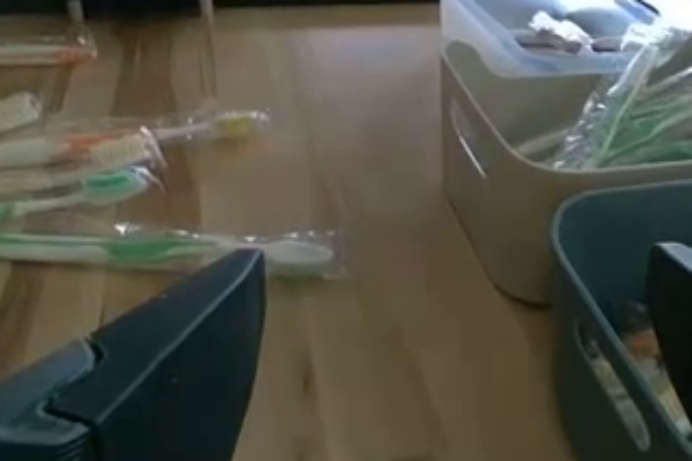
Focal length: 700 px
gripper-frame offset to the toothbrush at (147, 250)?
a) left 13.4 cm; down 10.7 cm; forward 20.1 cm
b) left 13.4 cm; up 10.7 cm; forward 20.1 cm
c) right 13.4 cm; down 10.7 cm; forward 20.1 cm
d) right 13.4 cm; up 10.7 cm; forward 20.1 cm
a)
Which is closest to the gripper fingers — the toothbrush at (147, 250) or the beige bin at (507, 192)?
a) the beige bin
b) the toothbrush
a)
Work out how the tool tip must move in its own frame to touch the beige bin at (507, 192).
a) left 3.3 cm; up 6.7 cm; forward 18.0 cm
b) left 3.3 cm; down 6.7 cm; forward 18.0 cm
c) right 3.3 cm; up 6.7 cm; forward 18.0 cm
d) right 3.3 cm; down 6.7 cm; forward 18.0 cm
d)
